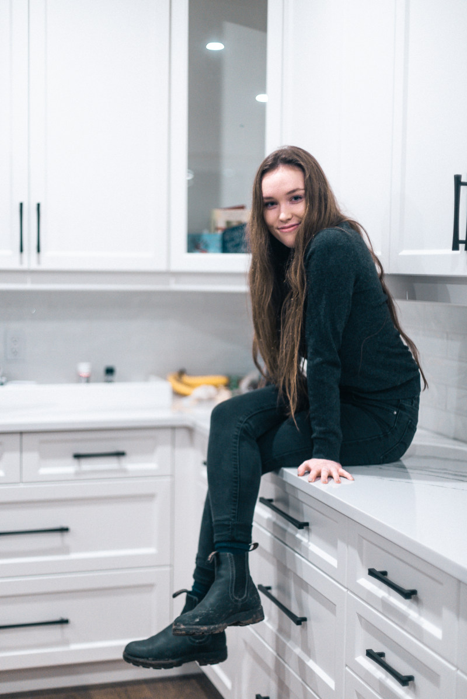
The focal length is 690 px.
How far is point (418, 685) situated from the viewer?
42.0 inches

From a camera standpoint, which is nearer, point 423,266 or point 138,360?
point 423,266

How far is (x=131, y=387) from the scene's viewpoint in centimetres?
227

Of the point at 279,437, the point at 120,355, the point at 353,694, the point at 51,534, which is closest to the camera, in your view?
the point at 353,694

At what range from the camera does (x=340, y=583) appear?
4.20 feet

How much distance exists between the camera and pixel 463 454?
1630mm

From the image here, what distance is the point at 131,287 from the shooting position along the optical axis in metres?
2.21

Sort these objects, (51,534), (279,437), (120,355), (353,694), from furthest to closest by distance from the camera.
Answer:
(120,355) > (51,534) > (279,437) > (353,694)

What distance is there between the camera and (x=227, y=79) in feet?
7.25

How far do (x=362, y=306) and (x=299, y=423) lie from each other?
0.29 m

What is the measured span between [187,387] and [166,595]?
0.70 m

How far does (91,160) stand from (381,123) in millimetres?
956

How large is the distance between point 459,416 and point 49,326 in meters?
1.44

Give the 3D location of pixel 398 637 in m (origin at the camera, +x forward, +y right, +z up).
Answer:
(1.11, 0.27, -0.46)

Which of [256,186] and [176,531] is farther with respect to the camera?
[176,531]

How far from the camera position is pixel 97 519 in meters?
2.04

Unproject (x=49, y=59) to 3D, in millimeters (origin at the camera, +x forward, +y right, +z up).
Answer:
(2084, -556, 875)

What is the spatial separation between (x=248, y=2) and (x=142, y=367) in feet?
4.22

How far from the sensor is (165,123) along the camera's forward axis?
7.14 feet

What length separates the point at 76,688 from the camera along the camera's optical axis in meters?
2.12

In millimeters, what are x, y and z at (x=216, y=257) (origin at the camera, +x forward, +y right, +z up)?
(2234, -54, 299)

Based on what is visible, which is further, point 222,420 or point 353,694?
point 222,420

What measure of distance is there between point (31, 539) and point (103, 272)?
32.8 inches
